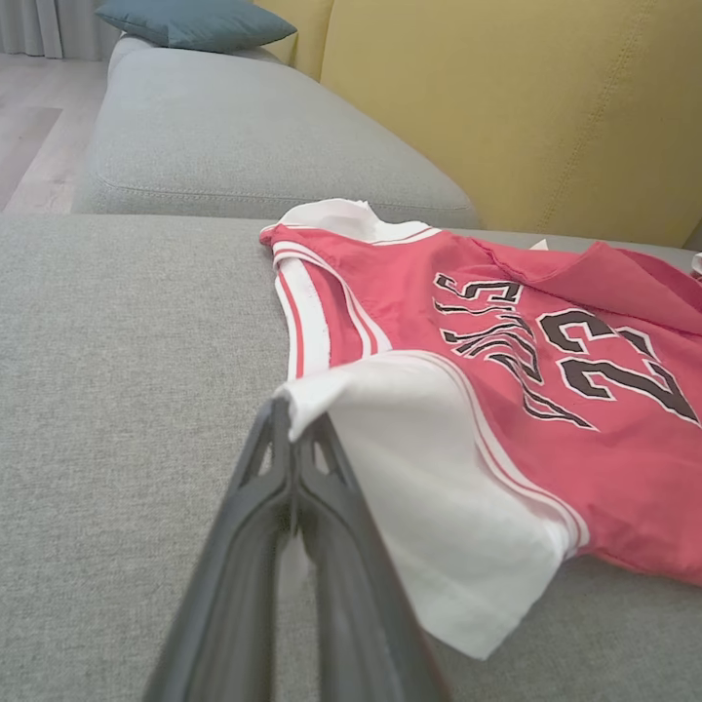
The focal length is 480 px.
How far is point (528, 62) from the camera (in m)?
0.638
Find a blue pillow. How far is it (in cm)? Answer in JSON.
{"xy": [206, 25], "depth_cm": 138.5}
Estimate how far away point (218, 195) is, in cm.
57.0
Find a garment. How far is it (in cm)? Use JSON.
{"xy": [587, 403], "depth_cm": 25.3}
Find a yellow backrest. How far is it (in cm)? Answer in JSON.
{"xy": [583, 105], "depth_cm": 57.3}
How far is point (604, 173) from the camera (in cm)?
60.4
